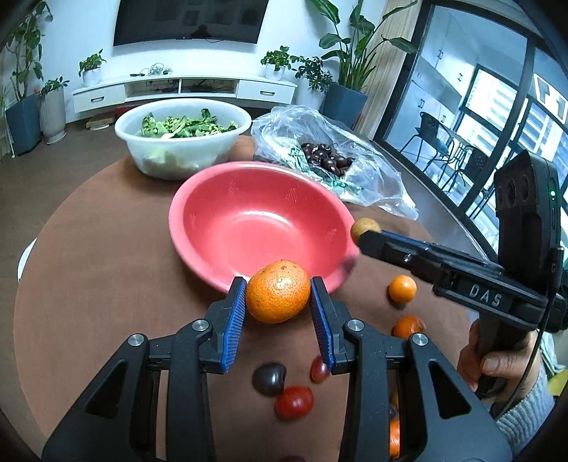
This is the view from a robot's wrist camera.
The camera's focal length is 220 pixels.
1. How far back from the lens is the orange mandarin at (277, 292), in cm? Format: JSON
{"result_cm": 10.7}
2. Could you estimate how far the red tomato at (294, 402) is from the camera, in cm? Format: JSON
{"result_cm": 12.3}
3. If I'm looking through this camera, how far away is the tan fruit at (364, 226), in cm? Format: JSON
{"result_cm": 15.8}
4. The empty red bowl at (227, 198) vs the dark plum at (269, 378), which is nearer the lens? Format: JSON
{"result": "dark plum"}
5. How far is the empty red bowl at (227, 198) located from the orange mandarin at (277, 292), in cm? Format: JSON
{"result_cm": 19.3}
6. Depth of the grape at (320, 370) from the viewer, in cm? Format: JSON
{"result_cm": 15.8}
